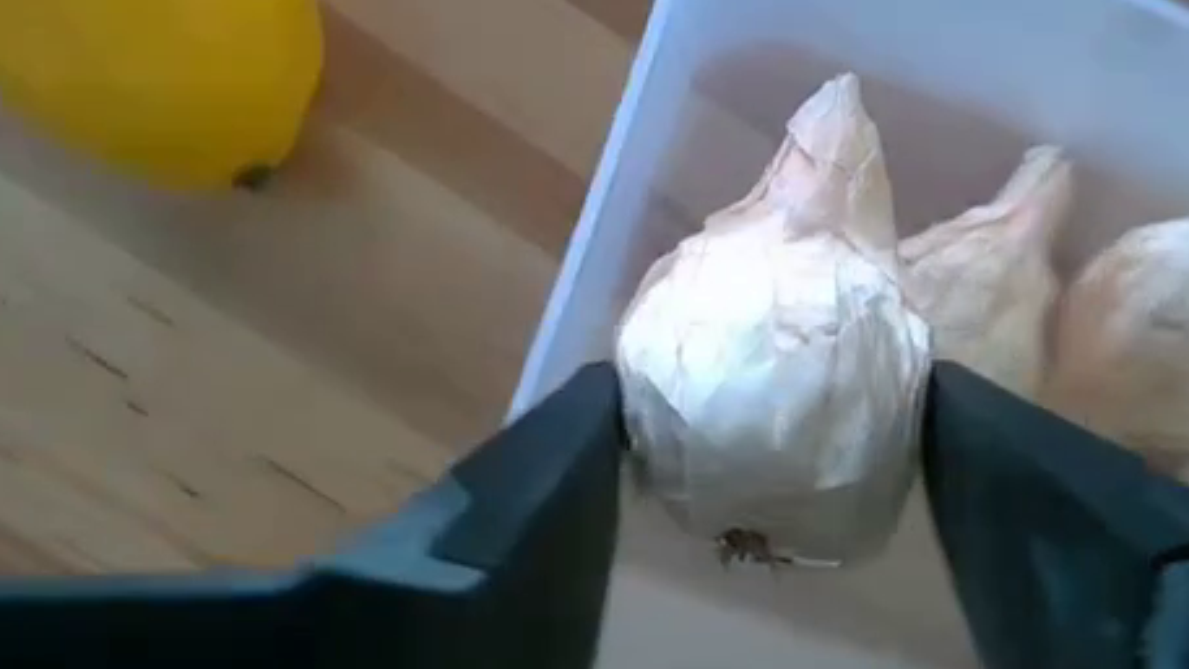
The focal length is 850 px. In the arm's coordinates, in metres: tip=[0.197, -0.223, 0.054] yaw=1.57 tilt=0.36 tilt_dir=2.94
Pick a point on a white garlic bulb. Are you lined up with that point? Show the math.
White garlic bulb: pixel (774, 370)
Where the gripper would land: (787, 399)
Offset right in the picture ≈ -0.005 m
Offset up in the picture ≈ 0.006 m
Picture right, in the arm's axes = (cos(yaw), sin(yaw)) = (cos(1.57), sin(1.57)) = (0.001, 1.000)
Picture up, in the arm's axes = (-sin(yaw), cos(yaw)) = (-1.000, 0.001)
Move = offset right · picture right + offset up · picture up = -0.005 · (0.001, 1.000) + 0.006 · (-1.000, 0.001) = (-0.006, -0.005) m
Goal = tip + move = (0.197, -0.223) + (-0.006, -0.005) = (0.191, -0.228) m
Distance to move = √((-0.006)² + (-0.005)²) = 0.008 m
Lined up (within 0.02 m)? 0.008 < 0.02, so yes
